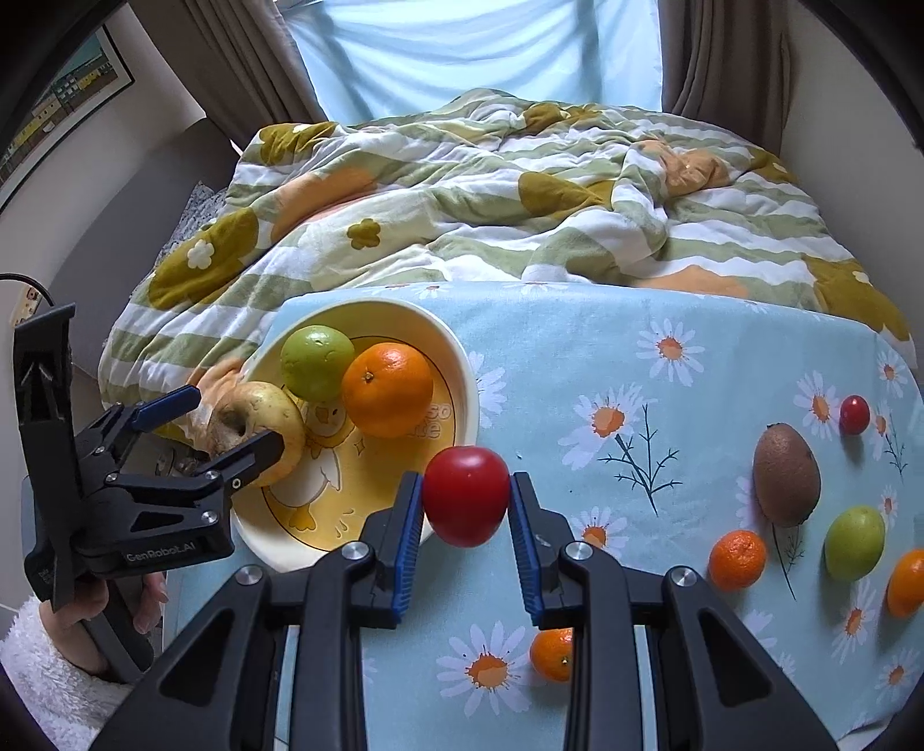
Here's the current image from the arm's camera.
What distance separates the fruit bowl from the camera? I need it in cm. Answer: approx. 22.7 cm
What does the orange near x=386, y=389 measure across? I need it in cm. Answer: approx. 5.6 cm
Which of the cherry tomato near x=466, y=480 or the orange near x=386, y=389 is the shorter distance from the camera? Answer: the cherry tomato
